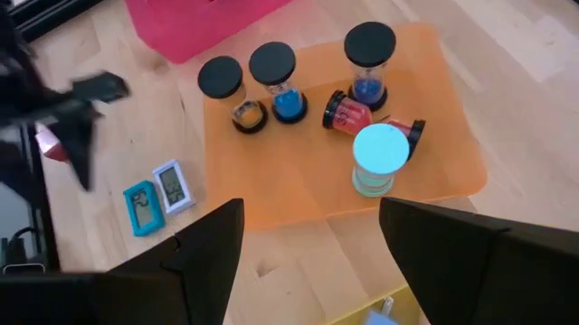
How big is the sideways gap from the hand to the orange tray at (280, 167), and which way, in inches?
0.8 to the left
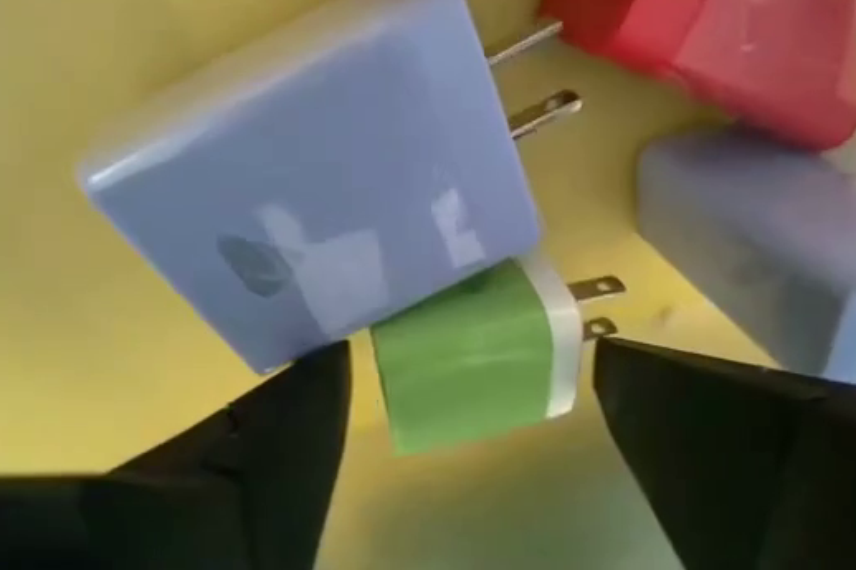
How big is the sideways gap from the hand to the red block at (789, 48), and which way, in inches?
1.7 to the right
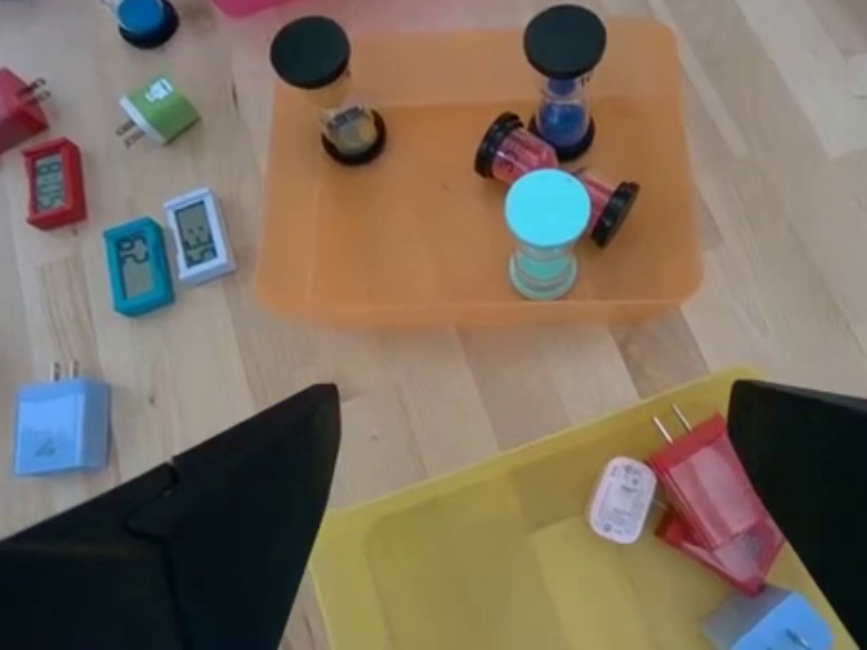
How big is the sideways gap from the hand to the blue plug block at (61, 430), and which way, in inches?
10.7 to the left
